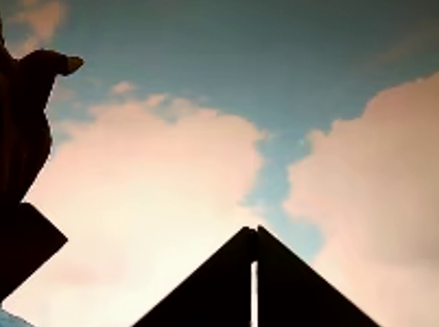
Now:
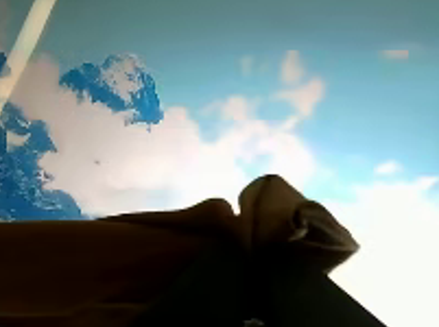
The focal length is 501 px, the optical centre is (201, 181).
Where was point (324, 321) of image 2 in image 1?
on the gripper
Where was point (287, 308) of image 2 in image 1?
on the gripper
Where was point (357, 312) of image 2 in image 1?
on the gripper
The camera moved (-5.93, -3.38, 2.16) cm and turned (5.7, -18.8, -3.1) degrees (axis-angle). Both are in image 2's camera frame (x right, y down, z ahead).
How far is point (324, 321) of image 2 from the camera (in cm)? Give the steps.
Same point in image 1: it moves with the camera, so can't triangulate
Estimated depth ~ 10.2 cm
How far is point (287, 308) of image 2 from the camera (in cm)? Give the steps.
Same point in image 1: it moves with the camera, so can't triangulate
Estimated depth ~ 11.3 cm
